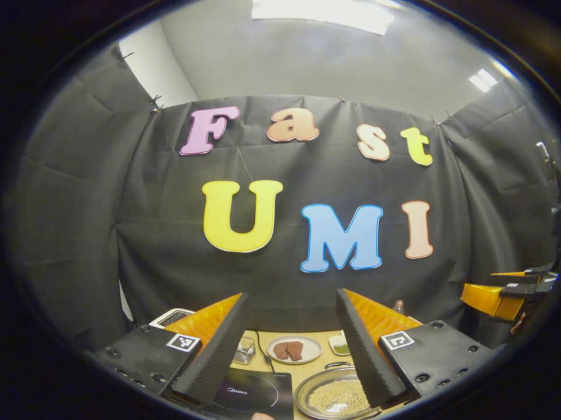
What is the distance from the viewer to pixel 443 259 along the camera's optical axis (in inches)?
28.04

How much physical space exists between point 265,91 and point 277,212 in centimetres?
194.0

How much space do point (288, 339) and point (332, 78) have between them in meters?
2.521

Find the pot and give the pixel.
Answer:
(332, 396)

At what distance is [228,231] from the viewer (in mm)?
774

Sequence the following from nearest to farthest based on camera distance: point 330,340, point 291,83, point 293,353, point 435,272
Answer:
point 293,353
point 330,340
point 435,272
point 291,83

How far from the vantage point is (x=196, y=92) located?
177.0 cm

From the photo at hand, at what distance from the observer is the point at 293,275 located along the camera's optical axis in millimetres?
750

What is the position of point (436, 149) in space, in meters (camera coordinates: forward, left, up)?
(0.820, -0.994, 0.453)

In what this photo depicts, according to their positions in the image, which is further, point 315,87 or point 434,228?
point 315,87

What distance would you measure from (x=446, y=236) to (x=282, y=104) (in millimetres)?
1270

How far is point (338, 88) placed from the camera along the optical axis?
1.641 meters

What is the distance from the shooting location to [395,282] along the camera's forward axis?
2.363 feet

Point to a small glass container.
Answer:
[246, 351]

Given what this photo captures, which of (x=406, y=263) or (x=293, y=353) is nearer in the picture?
(x=293, y=353)

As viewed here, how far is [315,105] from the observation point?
2.937 feet

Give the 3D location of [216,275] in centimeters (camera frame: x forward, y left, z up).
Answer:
(75.0, 28.8, -32.6)

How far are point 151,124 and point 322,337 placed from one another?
1651mm

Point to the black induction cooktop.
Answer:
[253, 394]

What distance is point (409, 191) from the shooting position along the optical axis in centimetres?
78.9
